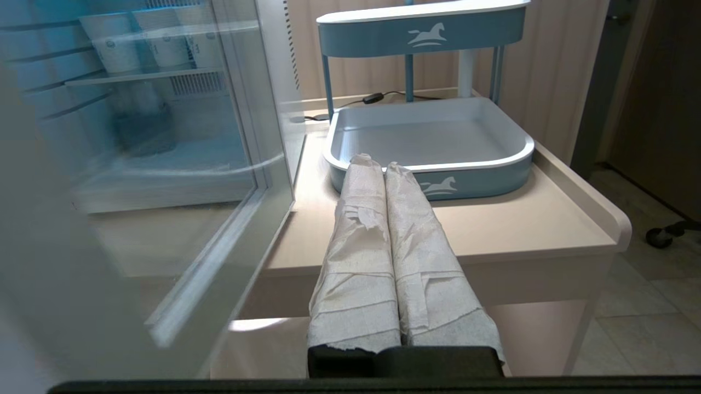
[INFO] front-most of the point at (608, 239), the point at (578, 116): the point at (608, 239)
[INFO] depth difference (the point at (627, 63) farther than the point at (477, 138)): 1.111 m
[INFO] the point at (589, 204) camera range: 0.497 m
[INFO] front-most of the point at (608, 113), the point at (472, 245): the point at (472, 245)
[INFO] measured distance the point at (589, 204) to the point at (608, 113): 1.922 m
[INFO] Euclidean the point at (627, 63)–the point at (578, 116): 1.172 m
